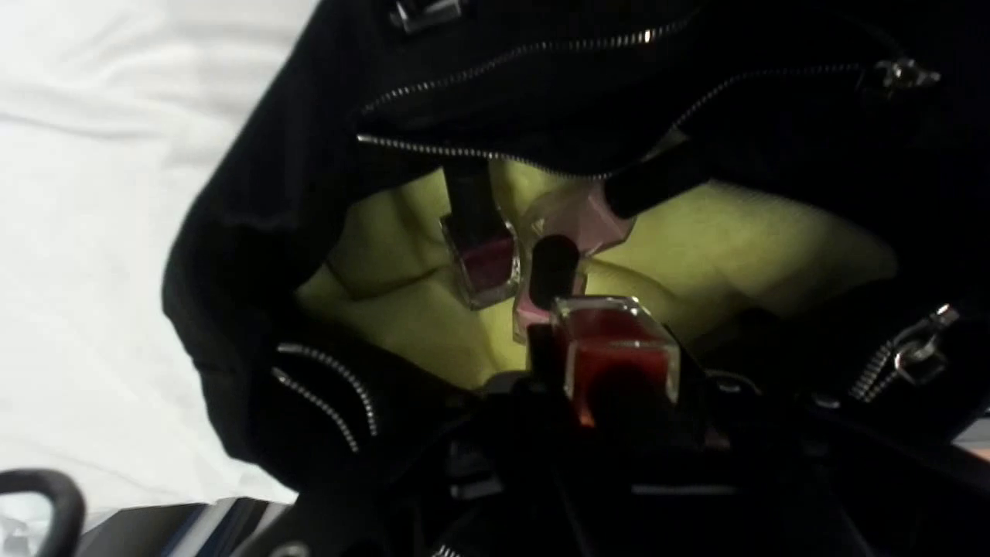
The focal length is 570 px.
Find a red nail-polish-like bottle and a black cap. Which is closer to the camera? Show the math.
Red nail-polish-like bottle: at (609, 337), depth: about 14.2 cm
Black cap: at (554, 250), depth: about 22.2 cm
Comparison: 14.2 < 22.2
Answer: red nail-polish-like bottle
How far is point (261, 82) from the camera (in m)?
0.264
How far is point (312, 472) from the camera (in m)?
0.169
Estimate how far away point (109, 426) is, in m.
0.434
